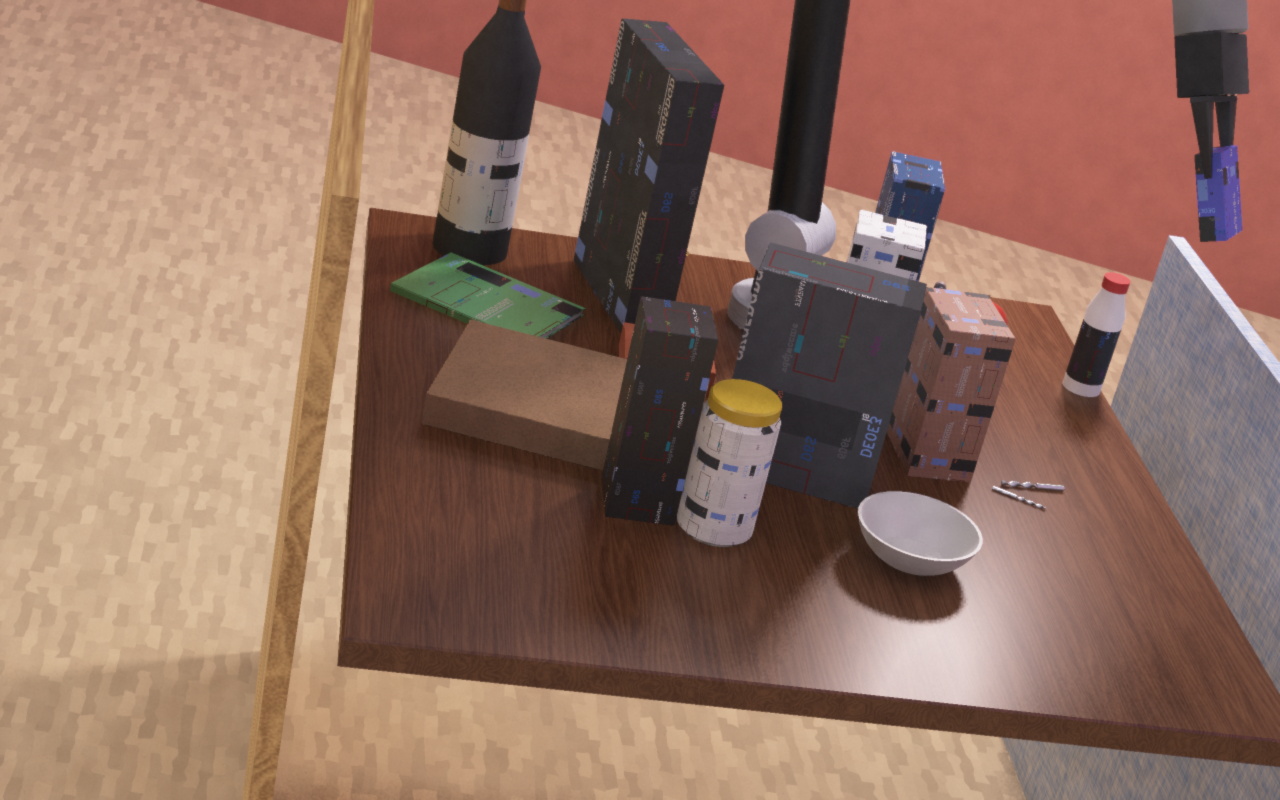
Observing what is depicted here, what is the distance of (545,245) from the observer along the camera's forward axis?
2.48m

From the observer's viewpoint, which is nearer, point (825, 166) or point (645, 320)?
point (645, 320)

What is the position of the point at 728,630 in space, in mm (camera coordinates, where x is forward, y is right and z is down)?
(1830, 78, 202)

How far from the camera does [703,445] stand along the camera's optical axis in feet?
6.28

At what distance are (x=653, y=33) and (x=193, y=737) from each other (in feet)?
3.44

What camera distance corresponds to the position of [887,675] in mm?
1817

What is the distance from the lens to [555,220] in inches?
167.40

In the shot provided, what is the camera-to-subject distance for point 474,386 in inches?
81.07

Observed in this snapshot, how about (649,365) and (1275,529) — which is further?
(1275,529)

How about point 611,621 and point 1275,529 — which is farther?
point 1275,529

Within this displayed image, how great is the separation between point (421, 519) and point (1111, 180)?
2.97 meters

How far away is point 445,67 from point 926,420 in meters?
2.97

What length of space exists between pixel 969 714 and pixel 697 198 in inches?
27.48

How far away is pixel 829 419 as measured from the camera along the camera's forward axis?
2031mm

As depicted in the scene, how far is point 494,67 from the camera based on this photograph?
2.29 m

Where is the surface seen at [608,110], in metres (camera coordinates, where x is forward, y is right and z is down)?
(2.355, -0.036, -0.327)

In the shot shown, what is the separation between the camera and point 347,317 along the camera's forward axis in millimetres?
3690
